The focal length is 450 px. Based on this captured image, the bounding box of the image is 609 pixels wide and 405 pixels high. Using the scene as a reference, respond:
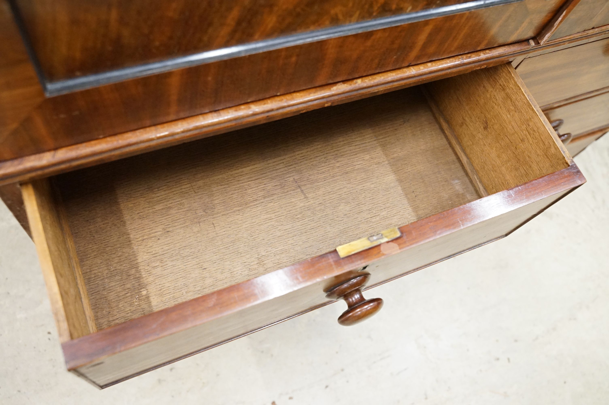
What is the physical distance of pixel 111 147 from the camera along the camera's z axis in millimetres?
433

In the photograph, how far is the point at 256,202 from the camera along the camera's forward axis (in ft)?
2.06

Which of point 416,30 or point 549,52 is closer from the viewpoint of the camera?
point 416,30

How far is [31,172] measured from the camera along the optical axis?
42 centimetres

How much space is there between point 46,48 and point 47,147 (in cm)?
11

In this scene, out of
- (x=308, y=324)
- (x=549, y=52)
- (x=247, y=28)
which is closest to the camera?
(x=247, y=28)

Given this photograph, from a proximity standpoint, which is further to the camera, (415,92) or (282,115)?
(415,92)

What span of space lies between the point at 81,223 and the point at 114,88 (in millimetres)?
243

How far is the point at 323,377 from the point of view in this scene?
927 mm

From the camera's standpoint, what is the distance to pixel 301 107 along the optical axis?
506 millimetres

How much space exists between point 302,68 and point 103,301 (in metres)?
0.36

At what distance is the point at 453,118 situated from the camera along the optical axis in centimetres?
74

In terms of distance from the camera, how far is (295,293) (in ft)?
1.51

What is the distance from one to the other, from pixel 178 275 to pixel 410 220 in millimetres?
336

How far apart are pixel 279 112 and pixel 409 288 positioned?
69cm

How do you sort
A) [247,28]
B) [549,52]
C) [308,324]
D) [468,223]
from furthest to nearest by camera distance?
[308,324] > [549,52] > [468,223] > [247,28]

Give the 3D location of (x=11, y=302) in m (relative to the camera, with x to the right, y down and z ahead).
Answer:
(-0.57, 0.19, 0.87)

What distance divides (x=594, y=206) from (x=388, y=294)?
671 millimetres

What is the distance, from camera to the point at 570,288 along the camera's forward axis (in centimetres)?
112

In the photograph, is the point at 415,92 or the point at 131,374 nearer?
the point at 131,374

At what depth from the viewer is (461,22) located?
52cm

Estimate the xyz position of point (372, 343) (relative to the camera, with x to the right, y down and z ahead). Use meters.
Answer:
(0.15, 0.31, 0.98)

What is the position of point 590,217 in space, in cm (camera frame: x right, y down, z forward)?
(78, 4, 122)
